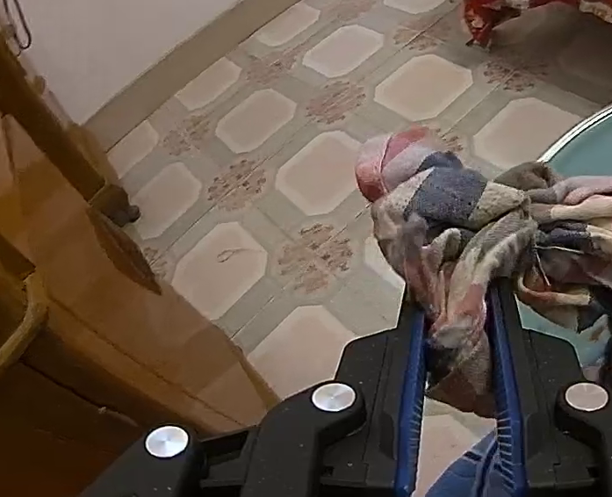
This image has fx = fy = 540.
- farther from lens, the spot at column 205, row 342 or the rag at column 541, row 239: spot at column 205, row 342
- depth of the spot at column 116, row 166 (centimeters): 146
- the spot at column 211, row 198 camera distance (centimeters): 122
